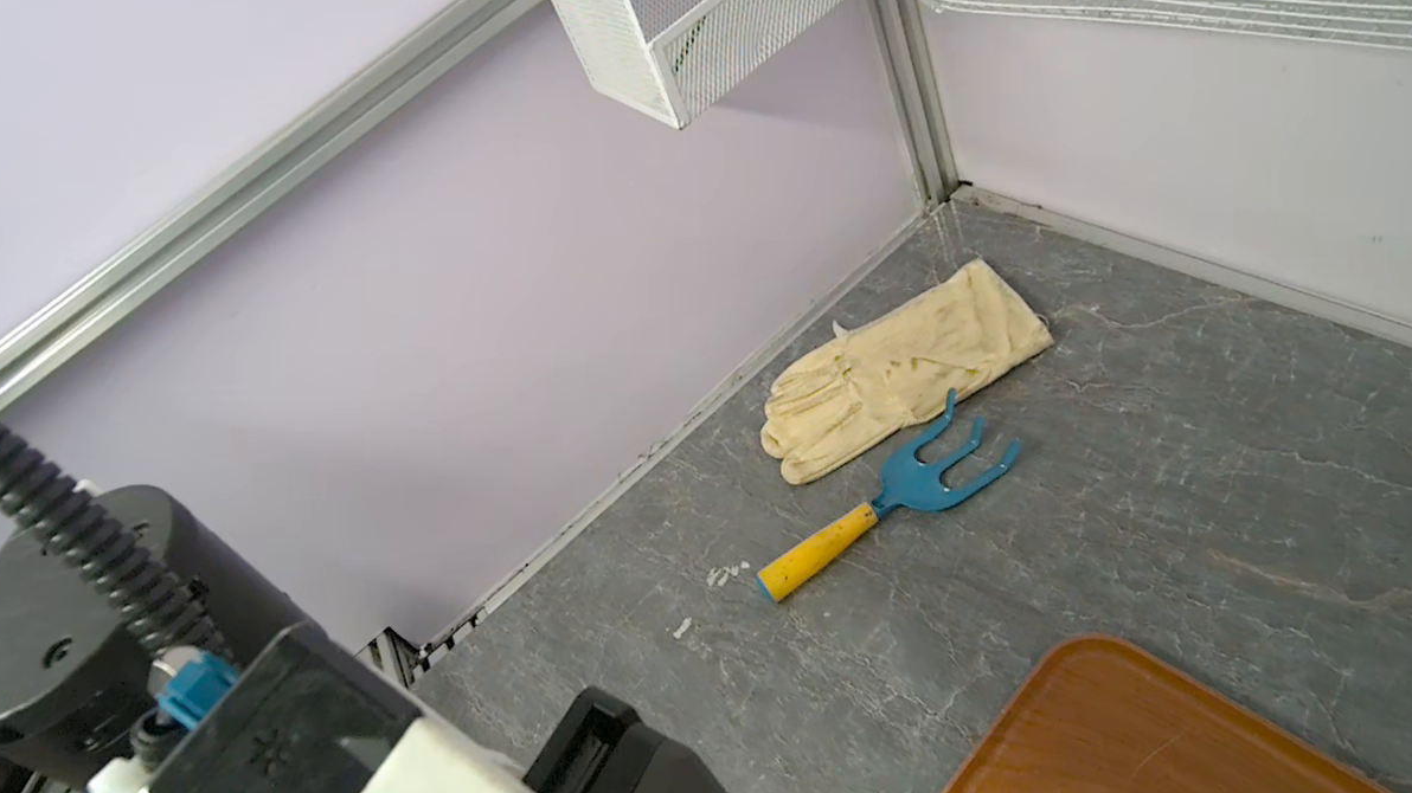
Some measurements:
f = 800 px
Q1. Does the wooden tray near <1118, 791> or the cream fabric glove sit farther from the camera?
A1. cream fabric glove

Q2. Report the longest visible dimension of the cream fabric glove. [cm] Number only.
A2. 24.4

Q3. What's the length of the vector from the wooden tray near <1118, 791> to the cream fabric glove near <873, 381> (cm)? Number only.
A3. 35.0

